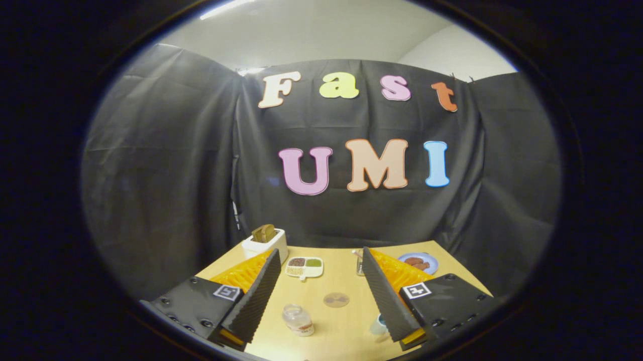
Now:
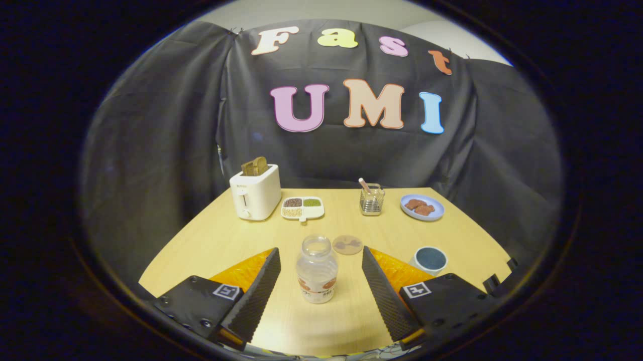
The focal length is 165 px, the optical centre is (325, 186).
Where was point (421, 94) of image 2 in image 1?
[425, 144]
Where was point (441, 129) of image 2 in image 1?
[446, 180]
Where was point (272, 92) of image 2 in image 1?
[280, 154]
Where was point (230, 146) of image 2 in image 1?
[244, 203]
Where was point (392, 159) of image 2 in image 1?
[396, 217]
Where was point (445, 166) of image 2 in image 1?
[451, 216]
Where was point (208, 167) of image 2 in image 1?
[225, 221]
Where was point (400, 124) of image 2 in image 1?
[403, 183]
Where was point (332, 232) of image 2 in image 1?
[326, 289]
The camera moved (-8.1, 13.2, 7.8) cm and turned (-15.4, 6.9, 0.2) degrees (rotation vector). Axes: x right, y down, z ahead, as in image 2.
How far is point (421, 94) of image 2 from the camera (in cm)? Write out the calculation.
In image 1: (425, 144)
Lens distortion: too large to triangulate
Depth by eye ≈ 69.9 cm
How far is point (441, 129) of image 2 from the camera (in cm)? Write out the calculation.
In image 1: (446, 180)
Lens distortion: too large to triangulate
Depth by eye ≈ 77.5 cm
